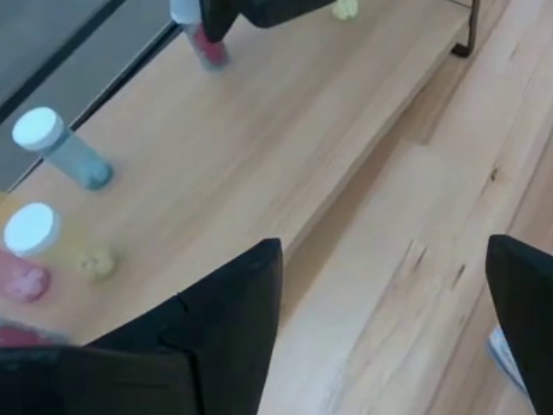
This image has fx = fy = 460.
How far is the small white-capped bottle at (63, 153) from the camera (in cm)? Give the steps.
True size: about 6.5 cm
Edge pixels: (23, 114), (99, 188)
Apparent size = sqrt((99 - 23)^2 + (188 - 114)^2) = 106 px
Distance = focal length * true size / apparent size = 460 * 6.5 / 106 = 28.2 cm
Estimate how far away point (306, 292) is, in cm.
30.3
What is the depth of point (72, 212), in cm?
30.5
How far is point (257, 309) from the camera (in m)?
0.084
